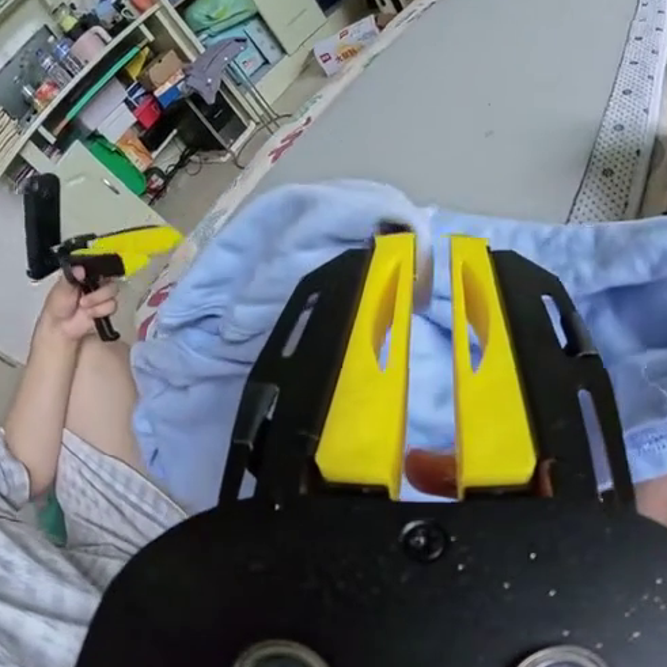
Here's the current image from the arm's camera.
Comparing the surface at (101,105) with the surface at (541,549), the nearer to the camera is the surface at (541,549).
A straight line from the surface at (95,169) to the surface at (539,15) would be 260.9 cm long.
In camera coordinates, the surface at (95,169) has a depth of 214.9 cm.
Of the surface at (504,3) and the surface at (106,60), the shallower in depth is the surface at (504,3).
